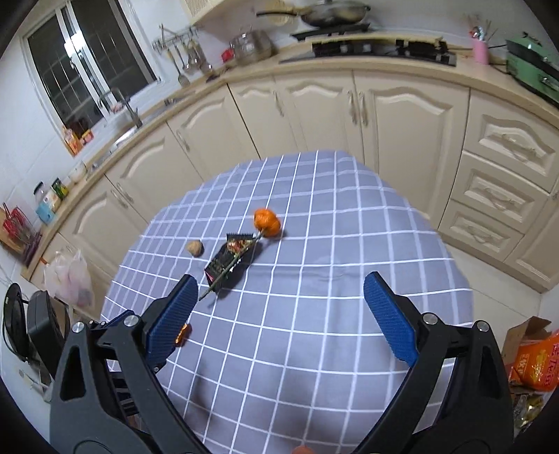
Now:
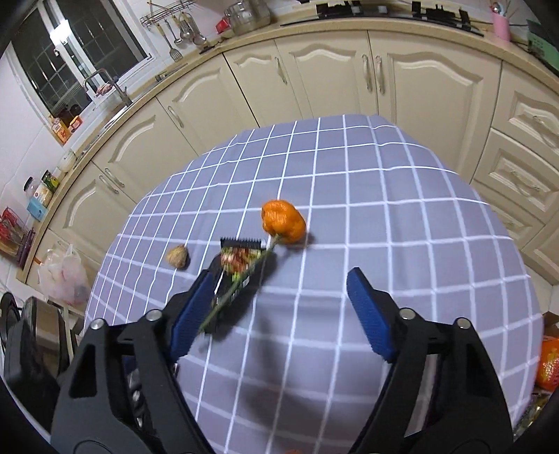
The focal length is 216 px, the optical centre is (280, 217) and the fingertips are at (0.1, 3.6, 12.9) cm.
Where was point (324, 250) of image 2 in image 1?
[292, 240]
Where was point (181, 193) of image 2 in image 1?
[196, 206]
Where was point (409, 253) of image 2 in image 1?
[346, 242]
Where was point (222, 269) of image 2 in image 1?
[228, 250]
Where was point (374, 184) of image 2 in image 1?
[329, 200]
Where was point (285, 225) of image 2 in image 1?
[267, 223]
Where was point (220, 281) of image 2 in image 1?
[226, 258]
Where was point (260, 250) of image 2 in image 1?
[252, 239]
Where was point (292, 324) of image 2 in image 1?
[269, 284]
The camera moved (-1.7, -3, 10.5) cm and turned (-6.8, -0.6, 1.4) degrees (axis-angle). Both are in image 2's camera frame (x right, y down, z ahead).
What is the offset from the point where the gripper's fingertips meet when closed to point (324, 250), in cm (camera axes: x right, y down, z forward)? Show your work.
Match in image 1: (292, 240)
Lens distortion: small
Without the rotation = (292, 240) rotated by (6.8, 0.6, -1.4) degrees = (294, 214)
Shift in y = 214 − 250 = -36 px
Pixels from centre = 214 − 217 = -3 px
Depth = (focal length × move down − pixels from centre × move ahead) / shift = (216 × (-3) − (-3) × 10.5) / (-36) = (-648 − (-31.5)) / (-36) = -616.5 / (-36) = 17.1 cm
Right of the camera = (x − centre x) × depth / focal length = (324 − 280) × 17.1 / 216 = 3.5 cm
Down from the camera = (y − centre y) × depth / focal length = (250 − 217) × 17.1 / 216 = 2.6 cm
Offset = (right, down, depth) − fingertips = (3.5, 2.6, 17.1) − (0.1, 3.6, 12.9) = (3.4, -1.0, 4.2) cm
Between the fingers? no
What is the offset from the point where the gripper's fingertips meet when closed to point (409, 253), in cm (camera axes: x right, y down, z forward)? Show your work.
Match in image 1: (346, 242)
Lens distortion: too large to triangulate
Depth by eye ≈ 14.0 cm
Right of the camera ≈ 9.8 cm
Down from the camera ≈ 2.7 cm
Offset = (right, down, depth) − fingertips = (9.8, 2.7, 14.0) − (0.1, 3.6, 12.9) = (9.7, -0.9, 1.1) cm
Between the fingers? no
